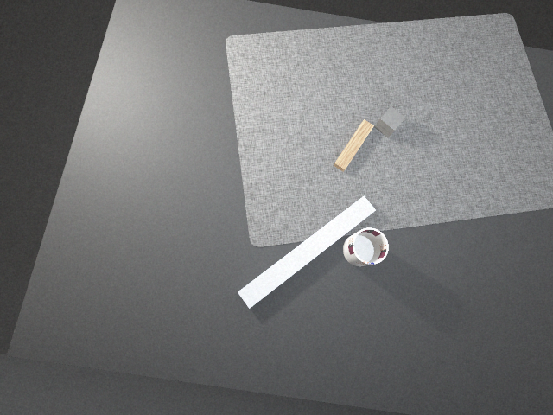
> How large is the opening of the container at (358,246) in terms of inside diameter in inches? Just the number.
2
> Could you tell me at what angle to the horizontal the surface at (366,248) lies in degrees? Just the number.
0
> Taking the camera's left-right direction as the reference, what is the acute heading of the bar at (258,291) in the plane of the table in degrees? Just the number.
37
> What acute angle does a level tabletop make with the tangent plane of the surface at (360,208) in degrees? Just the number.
0
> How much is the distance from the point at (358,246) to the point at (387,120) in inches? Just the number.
10
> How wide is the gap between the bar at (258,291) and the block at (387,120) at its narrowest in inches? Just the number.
5
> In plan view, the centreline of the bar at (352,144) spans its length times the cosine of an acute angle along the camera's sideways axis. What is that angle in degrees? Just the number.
56
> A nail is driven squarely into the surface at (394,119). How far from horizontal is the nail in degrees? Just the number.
90
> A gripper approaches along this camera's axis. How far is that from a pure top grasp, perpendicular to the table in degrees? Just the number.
13
